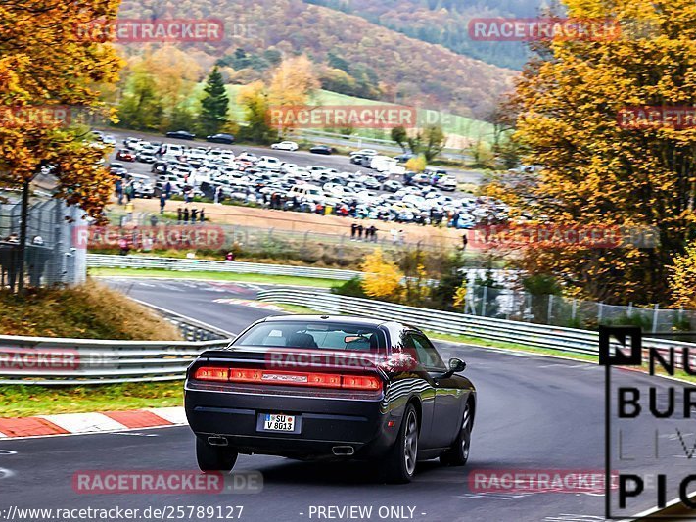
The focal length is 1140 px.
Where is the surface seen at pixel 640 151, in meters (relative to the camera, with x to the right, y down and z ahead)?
(10.72, -4.02, 41.56)

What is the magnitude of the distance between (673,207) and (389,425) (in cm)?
3453

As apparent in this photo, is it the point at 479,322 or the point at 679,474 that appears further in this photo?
the point at 479,322

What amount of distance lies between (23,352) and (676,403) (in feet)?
32.4

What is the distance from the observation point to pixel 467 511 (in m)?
9.01

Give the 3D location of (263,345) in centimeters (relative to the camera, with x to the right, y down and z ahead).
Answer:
(-79, 79, 1069)

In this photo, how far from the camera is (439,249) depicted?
48.8 metres

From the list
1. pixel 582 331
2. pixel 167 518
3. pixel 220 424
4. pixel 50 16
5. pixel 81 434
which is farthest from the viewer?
pixel 582 331

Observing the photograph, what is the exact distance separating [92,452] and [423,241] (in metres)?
40.6

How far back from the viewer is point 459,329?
4295 centimetres

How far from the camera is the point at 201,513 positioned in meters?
8.30

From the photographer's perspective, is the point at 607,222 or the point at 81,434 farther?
the point at 607,222

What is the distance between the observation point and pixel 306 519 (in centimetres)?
829

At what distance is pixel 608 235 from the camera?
134 feet

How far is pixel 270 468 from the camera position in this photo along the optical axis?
11.1 metres

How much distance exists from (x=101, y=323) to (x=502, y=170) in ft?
83.4

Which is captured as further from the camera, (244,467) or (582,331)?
(582,331)

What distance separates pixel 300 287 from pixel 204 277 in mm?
11879

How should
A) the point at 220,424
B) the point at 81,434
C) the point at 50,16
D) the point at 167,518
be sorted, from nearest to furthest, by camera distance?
the point at 167,518
the point at 220,424
the point at 81,434
the point at 50,16

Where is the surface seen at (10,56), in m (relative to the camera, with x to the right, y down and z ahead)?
(-6.07, -3.68, 20.55)

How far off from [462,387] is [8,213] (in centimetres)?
1341

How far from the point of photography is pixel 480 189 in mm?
44533

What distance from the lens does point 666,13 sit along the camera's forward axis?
135 feet
